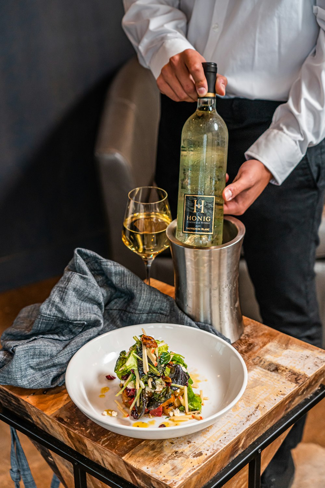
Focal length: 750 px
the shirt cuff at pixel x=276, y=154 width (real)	64 millimetres
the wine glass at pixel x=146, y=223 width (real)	72 millimetres
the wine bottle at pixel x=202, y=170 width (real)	66 millimetres
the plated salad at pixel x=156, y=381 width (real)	139 millimetres
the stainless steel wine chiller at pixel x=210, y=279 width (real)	97 millimetres
